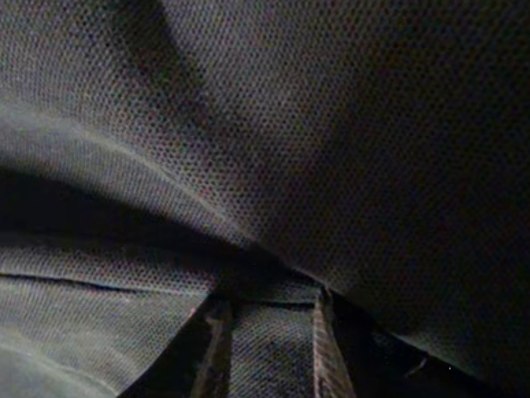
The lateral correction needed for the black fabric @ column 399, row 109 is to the right.
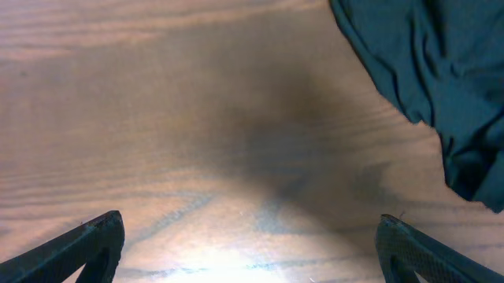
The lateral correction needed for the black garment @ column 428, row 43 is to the right.
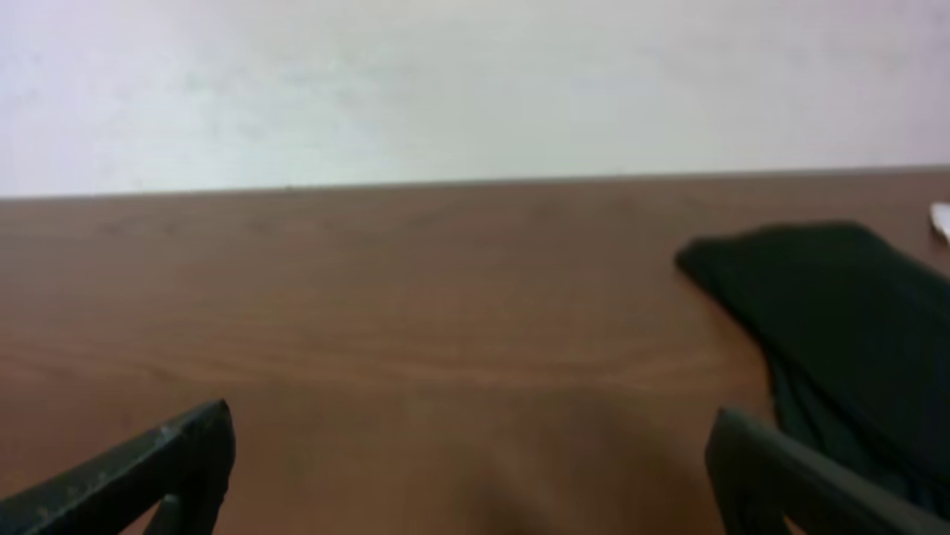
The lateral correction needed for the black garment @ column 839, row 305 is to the right.
